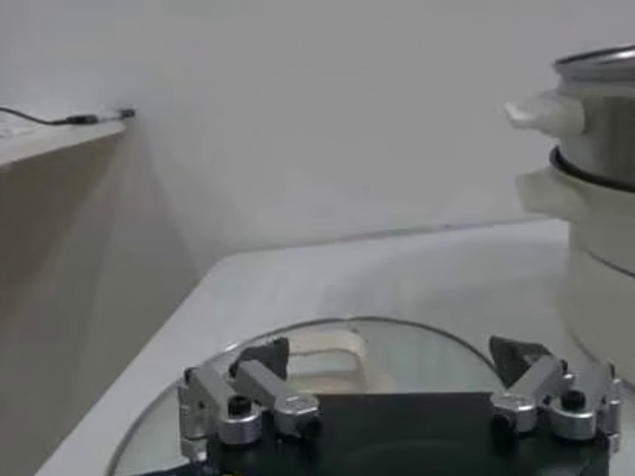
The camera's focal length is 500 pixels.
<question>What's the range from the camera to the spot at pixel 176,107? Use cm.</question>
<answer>69.5</answer>
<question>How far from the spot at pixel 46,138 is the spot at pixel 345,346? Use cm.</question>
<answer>44.1</answer>
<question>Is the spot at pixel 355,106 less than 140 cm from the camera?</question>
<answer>Yes</answer>
